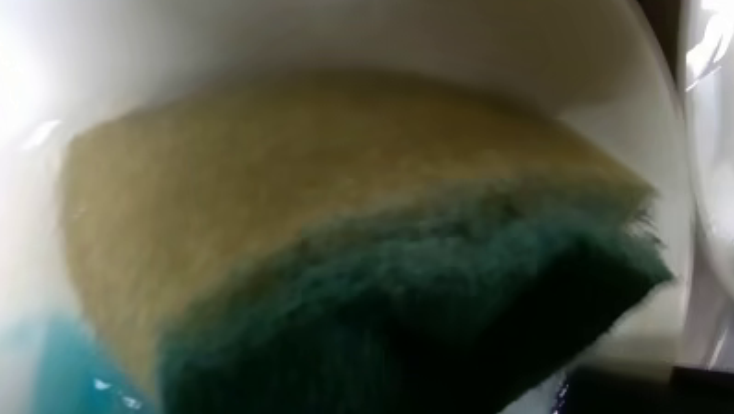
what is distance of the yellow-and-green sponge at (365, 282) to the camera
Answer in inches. around 3.1 in
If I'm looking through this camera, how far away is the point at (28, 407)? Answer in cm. around 8.4 cm
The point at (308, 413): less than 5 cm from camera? nope
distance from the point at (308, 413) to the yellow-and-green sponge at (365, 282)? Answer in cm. around 2.1 cm
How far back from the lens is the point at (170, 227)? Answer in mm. around 74 mm
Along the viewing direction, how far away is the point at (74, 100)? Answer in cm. around 7.5 cm
